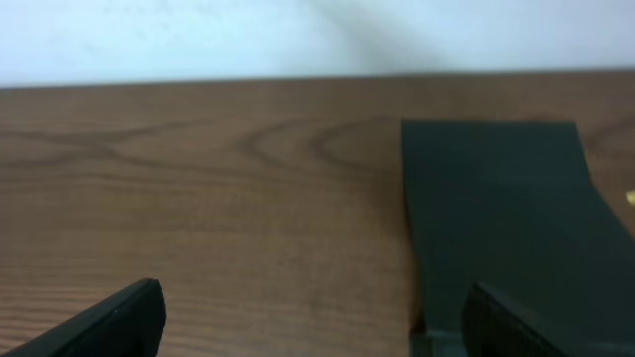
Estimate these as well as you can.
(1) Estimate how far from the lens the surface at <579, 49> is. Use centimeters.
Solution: The surface at <579, 49> is at a depth of 43.5 centimeters.
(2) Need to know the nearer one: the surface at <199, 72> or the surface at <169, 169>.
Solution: Checking the surface at <199, 72> against the surface at <169, 169>, the one with less depth is the surface at <169, 169>.
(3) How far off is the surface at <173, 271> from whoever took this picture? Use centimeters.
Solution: The camera sees the surface at <173, 271> at a depth of 38.1 centimeters.
